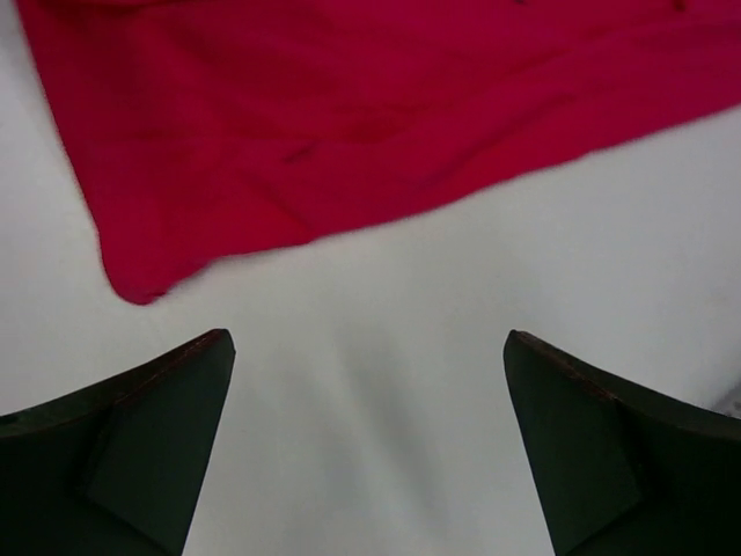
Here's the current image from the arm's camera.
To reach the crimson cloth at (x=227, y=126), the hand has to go left.
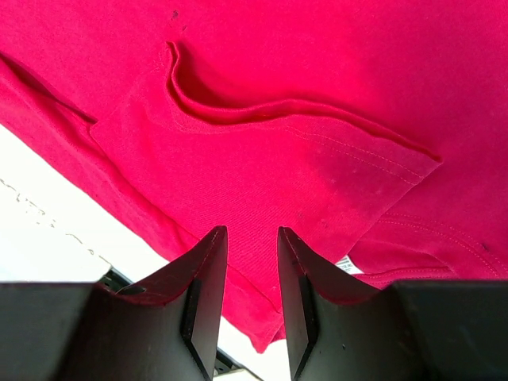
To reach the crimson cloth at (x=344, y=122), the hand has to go right.
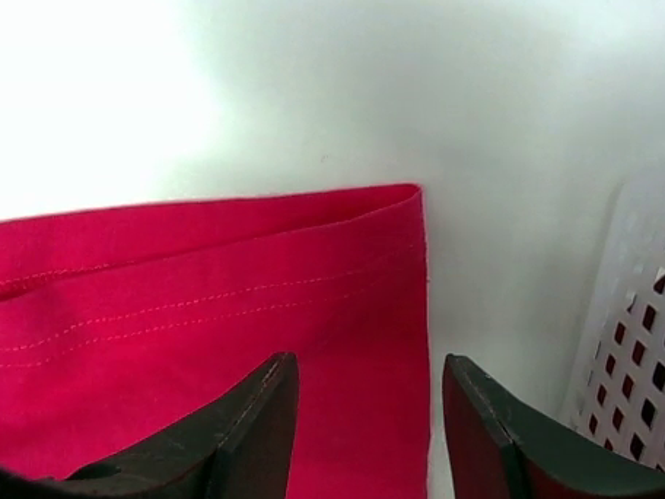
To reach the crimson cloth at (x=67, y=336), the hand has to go left.
